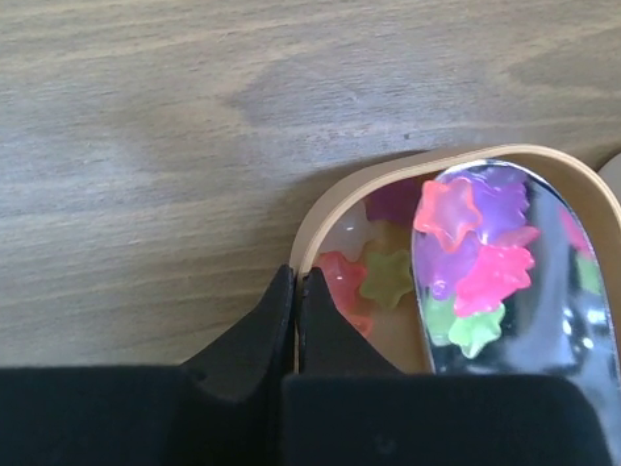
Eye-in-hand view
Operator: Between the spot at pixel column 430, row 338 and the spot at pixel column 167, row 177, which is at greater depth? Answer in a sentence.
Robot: The spot at pixel column 167, row 177 lies farther out.
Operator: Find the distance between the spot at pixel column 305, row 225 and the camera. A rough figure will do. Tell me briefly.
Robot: Close to 0.17 m.
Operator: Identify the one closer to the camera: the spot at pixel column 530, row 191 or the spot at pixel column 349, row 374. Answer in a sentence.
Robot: The spot at pixel column 349, row 374 is in front.
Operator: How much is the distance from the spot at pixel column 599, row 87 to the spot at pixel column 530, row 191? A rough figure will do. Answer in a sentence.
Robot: They're about 0.09 m apart.
